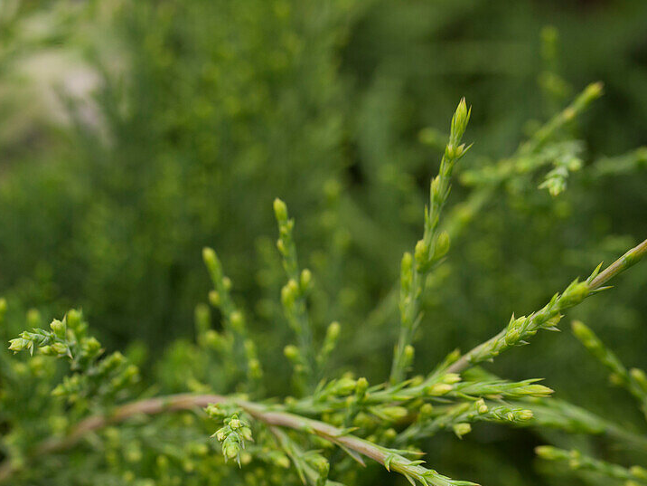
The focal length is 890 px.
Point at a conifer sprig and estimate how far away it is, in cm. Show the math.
Location: (428, 247)
Endpoints: (392, 383), (464, 100)
Span in the image = √((464 − 392)² + (383 − 100)²) = 292 px
Real span ≈ 5.2 cm
Distance from the camera = focal length × real span / span in the image = 890 × 5.2 / 292 = 15.8 cm
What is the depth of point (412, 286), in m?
0.162
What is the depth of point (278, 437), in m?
0.164
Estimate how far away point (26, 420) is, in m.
0.195
